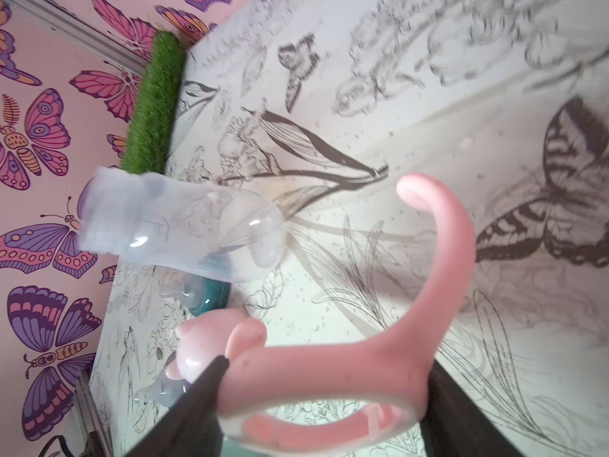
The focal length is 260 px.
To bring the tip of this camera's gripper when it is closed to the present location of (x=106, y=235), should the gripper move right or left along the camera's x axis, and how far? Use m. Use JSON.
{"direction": "left", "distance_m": 0.122}

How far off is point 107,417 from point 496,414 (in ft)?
2.06

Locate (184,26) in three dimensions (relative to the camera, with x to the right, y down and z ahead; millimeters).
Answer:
(-242, -386, 537)

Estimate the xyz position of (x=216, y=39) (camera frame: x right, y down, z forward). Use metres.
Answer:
(-0.152, -0.310, 0.459)

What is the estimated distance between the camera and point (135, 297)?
1.663 feet

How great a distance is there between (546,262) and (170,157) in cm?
56.1

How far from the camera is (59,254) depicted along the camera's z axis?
2.064 ft

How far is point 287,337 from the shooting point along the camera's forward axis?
228 mm

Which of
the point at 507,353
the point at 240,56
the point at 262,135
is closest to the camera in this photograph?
the point at 507,353

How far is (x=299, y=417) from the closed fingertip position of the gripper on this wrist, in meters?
0.14

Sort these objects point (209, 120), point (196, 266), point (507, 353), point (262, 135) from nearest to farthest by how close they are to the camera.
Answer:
point (507, 353), point (196, 266), point (262, 135), point (209, 120)

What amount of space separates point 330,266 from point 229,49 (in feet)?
1.27

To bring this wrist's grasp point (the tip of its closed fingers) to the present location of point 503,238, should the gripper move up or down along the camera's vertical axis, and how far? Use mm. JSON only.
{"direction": "up", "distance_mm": 44}

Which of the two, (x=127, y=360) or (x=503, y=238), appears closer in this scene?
(x=503, y=238)

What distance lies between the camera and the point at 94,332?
690 mm

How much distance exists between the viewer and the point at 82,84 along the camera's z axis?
631 mm

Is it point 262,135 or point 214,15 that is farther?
point 214,15

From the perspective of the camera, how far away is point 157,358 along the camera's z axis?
15.71 inches

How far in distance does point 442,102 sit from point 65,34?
0.82 metres

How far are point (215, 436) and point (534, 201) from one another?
17.2 cm

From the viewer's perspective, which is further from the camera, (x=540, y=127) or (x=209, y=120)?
(x=209, y=120)

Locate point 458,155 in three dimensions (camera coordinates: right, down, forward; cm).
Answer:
(9.7, -4.3, 15.4)

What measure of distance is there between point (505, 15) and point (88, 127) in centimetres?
81.4

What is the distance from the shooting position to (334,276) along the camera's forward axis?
0.669 ft

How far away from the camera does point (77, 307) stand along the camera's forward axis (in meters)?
0.66

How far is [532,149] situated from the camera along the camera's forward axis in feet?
0.42

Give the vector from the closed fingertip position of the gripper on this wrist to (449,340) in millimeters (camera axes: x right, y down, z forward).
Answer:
(76, 10, 46)
